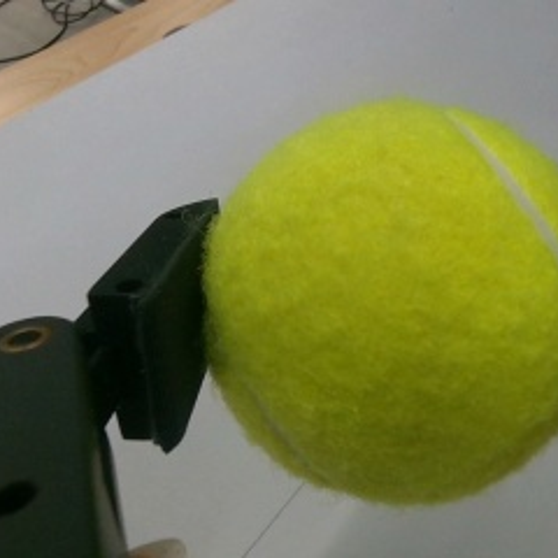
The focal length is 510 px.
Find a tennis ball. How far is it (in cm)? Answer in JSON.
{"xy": [403, 284], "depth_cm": 7.0}
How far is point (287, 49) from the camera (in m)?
0.376
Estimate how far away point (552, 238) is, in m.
0.075
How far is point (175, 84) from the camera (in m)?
0.348
